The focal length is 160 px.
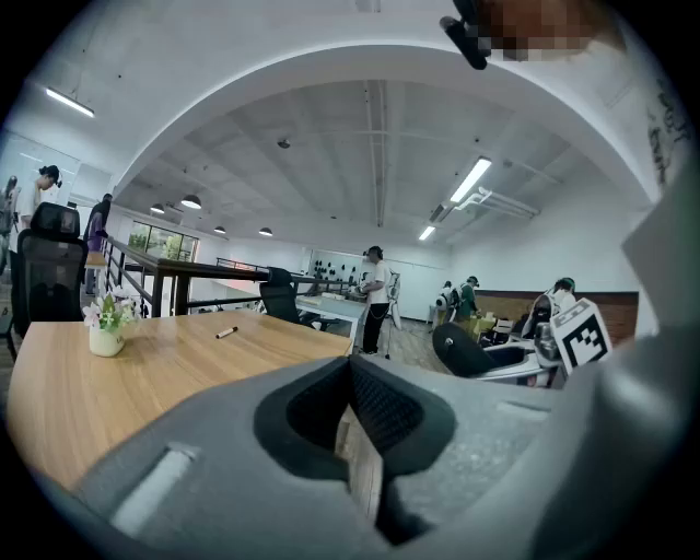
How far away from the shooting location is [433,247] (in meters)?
5.589

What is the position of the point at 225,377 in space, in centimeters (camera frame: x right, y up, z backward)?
(-34.3, -28.6, -35.4)

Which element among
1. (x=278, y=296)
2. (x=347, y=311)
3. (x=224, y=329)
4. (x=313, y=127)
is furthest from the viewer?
(x=313, y=127)

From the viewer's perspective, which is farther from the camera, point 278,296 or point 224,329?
point 278,296

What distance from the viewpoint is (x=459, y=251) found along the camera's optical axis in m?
5.121

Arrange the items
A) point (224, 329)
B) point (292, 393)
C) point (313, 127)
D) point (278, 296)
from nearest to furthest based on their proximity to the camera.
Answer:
point (292, 393) → point (224, 329) → point (278, 296) → point (313, 127)

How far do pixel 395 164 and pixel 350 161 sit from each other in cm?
93.6

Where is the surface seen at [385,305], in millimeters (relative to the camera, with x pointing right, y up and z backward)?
(536, -439, -2356)

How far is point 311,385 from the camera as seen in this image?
7.0 centimetres

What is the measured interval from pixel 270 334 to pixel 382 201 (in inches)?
168.72

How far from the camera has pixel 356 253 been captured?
19.016 ft

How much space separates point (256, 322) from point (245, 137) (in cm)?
379.1

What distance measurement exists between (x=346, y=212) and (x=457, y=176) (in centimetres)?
368.8

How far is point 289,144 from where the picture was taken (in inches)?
78.25

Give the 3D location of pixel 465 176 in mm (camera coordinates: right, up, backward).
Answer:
(1768, 1507, -1975)

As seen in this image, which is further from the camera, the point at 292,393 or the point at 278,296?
the point at 278,296

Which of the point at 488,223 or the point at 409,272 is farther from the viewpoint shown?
the point at 409,272

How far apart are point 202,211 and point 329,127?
617.0 centimetres

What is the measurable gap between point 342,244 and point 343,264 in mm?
728

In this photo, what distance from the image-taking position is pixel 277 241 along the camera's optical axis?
5.926 metres

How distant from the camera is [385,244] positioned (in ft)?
18.894

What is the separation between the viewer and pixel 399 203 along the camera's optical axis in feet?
13.809

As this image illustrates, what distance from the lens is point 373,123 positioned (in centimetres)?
183.3
